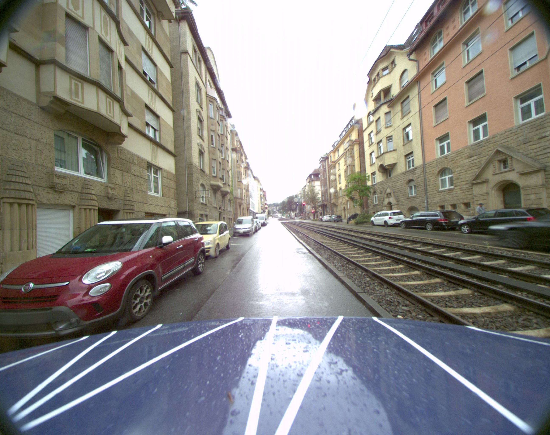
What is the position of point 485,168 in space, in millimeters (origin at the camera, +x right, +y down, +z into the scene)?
(15697, -3864, 14507)

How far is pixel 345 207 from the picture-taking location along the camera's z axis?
44119 mm

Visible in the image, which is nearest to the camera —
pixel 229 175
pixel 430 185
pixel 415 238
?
pixel 415 238

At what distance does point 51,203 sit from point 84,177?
1.80 m

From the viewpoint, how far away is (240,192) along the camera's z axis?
122 ft

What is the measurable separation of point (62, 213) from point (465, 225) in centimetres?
1947

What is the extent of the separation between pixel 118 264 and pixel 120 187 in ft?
24.5

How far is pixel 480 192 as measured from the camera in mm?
15009

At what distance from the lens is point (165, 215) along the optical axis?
12.0 m

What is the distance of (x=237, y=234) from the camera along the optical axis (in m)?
17.1

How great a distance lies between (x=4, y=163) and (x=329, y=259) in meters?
9.71

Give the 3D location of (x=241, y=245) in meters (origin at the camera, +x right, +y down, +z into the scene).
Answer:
(-2.24, 1.66, 12.53)

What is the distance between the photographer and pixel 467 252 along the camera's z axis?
740 cm

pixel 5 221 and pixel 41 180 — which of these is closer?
pixel 5 221

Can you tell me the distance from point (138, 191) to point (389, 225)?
20.8 metres

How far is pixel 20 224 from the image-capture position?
5.04 meters

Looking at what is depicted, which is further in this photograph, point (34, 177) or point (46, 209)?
point (46, 209)

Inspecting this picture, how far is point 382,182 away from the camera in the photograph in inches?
1134

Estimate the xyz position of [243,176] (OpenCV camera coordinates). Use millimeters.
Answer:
(-6698, -8713, 39128)

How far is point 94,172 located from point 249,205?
130 feet

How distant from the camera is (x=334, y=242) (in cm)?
1213

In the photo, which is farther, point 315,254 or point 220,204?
point 220,204

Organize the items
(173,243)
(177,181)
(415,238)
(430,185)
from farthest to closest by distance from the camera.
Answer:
(430,185) > (177,181) > (415,238) > (173,243)
